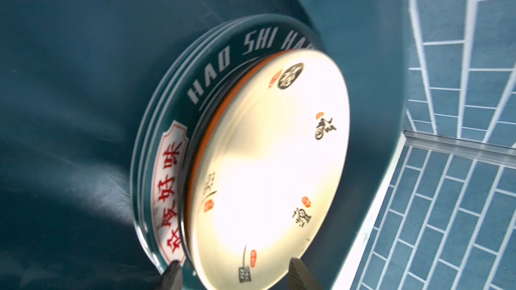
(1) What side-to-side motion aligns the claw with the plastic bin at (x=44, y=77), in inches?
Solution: Approximately 3.1 inches left.
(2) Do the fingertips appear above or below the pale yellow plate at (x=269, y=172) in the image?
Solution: The fingertips appear below the pale yellow plate at (x=269, y=172) in the image.
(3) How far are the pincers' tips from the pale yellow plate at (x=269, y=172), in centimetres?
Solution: It measures 6.0 centimetres.
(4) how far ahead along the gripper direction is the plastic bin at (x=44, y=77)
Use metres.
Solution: 0.023 metres.
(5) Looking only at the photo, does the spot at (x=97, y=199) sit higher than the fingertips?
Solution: Yes.
